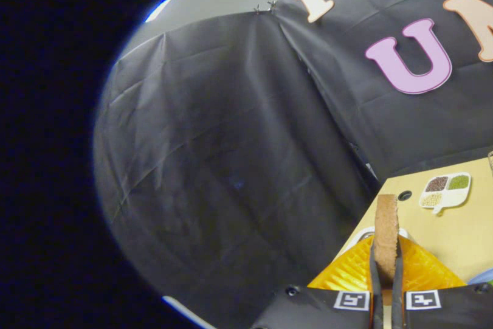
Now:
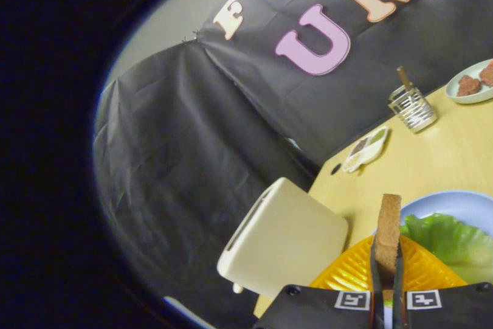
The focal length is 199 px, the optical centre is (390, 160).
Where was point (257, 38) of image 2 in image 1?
[346, 32]
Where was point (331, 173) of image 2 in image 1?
[399, 198]
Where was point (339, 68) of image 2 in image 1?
[430, 93]
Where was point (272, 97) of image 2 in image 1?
[349, 100]
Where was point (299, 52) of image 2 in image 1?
[393, 63]
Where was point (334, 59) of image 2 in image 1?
[429, 83]
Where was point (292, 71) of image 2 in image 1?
[377, 78]
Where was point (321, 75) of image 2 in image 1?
[408, 94]
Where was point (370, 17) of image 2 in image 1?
[481, 55]
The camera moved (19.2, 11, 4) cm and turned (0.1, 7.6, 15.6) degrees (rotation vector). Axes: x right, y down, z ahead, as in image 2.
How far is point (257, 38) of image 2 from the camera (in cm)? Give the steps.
Same point in image 1: (346, 32)
Lens distortion: too large to triangulate
Depth by eye ≈ 62.6 cm
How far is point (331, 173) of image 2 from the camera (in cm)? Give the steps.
Same point in image 1: (399, 198)
Lens distortion: too large to triangulate
Depth by eye ≈ 65.5 cm
